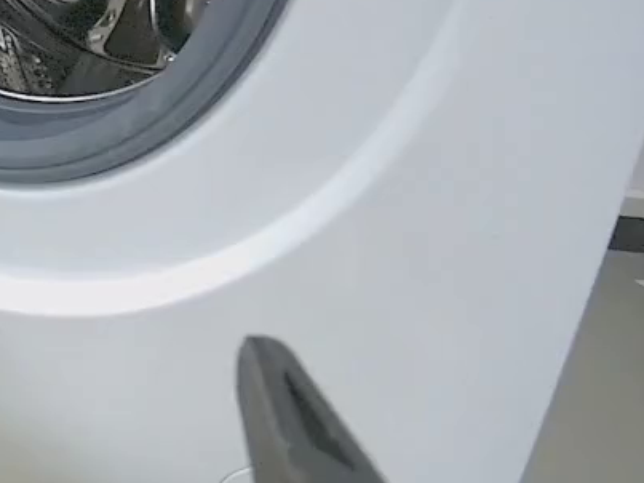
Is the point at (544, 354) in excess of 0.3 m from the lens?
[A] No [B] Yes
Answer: [B]
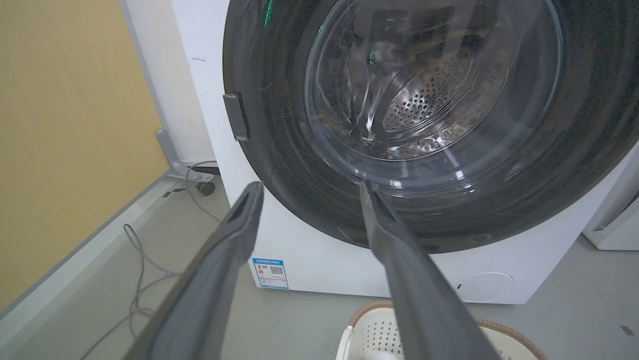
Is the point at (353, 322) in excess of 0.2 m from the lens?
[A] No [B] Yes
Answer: [B]
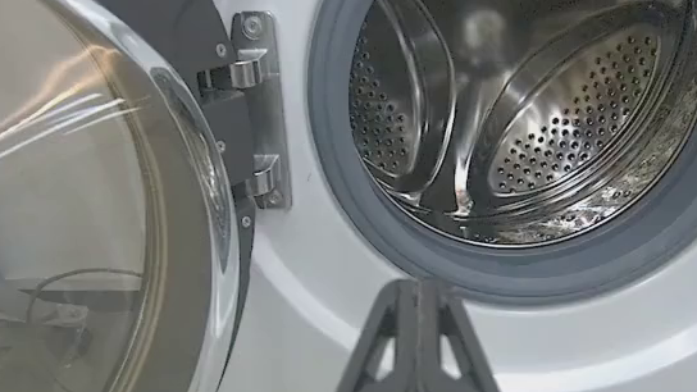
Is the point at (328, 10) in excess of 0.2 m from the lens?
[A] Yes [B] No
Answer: [A]
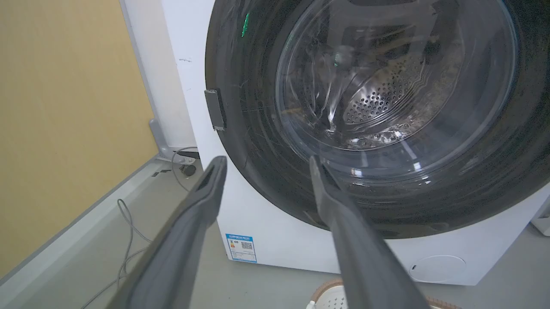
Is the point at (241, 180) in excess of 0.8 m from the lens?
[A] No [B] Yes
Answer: [A]
